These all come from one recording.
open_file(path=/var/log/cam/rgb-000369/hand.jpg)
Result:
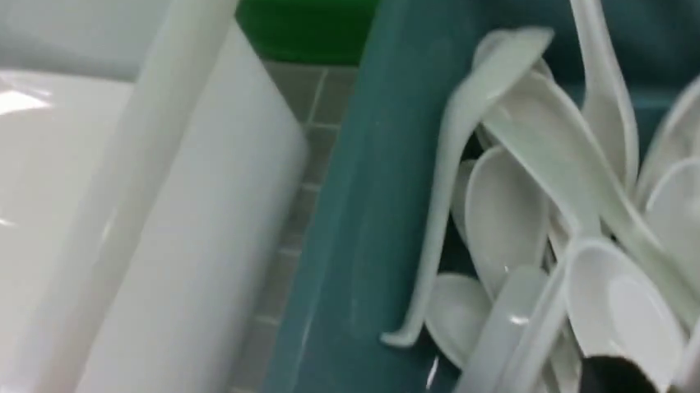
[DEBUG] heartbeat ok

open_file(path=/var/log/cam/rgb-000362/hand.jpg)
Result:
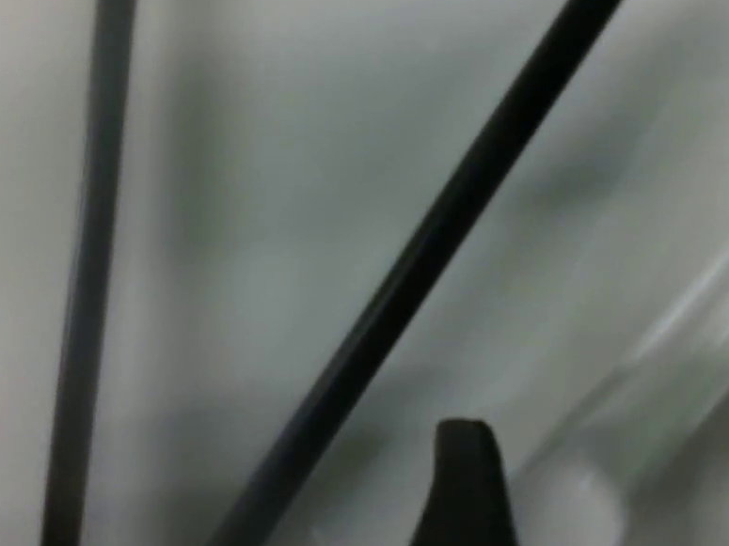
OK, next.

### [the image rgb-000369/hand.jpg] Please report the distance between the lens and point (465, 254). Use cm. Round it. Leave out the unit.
33

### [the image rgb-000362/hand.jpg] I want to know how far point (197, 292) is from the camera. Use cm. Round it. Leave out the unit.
14

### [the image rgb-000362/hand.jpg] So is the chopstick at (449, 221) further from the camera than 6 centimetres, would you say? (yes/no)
Yes

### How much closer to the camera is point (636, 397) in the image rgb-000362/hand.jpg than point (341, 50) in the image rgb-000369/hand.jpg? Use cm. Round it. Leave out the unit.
28

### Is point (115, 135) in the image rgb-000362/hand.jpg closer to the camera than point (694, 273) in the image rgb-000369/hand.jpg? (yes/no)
Yes

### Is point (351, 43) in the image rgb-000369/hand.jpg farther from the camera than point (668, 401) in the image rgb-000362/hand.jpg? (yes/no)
Yes

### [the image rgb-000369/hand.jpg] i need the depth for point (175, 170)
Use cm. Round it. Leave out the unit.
33

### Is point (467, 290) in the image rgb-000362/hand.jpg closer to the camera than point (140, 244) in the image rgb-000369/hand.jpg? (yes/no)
Yes

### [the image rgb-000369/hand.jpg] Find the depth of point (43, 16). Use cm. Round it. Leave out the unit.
44

